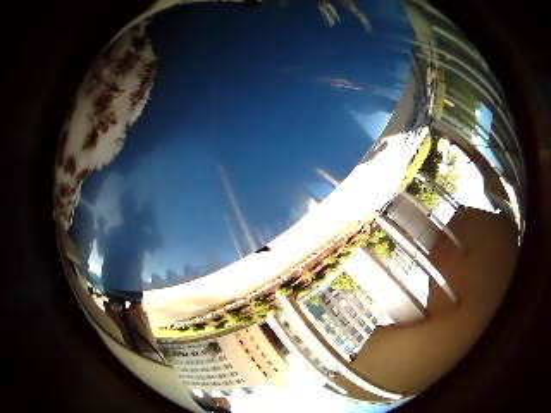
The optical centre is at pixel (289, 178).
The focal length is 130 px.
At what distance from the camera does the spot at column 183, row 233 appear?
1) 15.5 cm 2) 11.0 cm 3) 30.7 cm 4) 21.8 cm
2
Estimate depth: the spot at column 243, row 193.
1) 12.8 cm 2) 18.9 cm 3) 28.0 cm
1
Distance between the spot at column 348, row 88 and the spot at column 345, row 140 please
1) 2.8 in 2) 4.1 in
1
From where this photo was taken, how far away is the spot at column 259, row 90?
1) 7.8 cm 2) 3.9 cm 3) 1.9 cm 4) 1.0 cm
1
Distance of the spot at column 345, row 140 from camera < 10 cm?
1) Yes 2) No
2
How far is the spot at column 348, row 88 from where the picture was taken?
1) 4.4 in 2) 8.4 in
1
